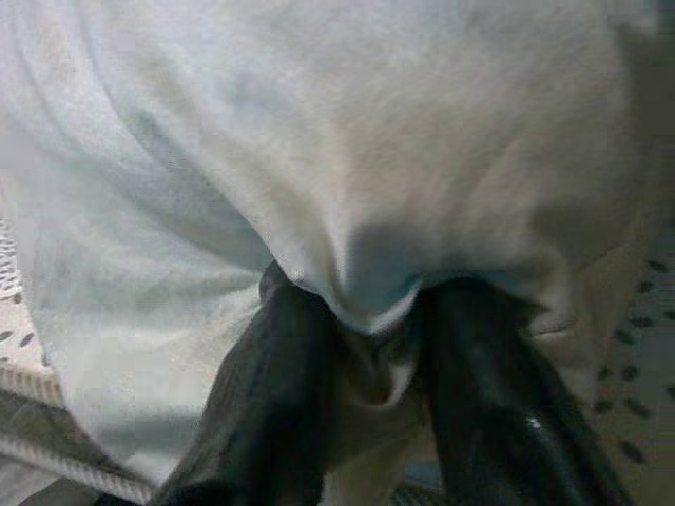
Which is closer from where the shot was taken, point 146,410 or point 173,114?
point 173,114

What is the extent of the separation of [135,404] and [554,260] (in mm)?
98

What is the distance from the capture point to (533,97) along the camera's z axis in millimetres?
60

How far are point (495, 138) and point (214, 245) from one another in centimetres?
6.3

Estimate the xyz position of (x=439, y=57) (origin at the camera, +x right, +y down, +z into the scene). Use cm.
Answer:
(1.4, -2.7, 6.1)

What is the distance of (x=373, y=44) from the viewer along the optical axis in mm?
63

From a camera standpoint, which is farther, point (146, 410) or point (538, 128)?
point (146, 410)

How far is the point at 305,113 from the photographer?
0.067 metres

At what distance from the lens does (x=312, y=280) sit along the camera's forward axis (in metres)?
0.069

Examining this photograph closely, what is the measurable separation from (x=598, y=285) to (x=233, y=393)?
2.60 inches

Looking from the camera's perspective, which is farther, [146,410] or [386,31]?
[146,410]

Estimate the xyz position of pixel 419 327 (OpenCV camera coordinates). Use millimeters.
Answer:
(14, 13, 72)

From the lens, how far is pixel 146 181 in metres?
0.090

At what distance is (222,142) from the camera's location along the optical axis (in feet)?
0.243

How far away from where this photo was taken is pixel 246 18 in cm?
7.0

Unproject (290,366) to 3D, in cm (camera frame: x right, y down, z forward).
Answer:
(-0.7, 1.7, 6.2)

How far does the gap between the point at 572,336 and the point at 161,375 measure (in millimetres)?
91

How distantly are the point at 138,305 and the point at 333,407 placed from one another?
0.070 m

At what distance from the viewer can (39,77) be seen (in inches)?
4.11

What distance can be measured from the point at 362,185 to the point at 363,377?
3.5 cm

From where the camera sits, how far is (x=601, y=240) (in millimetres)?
71
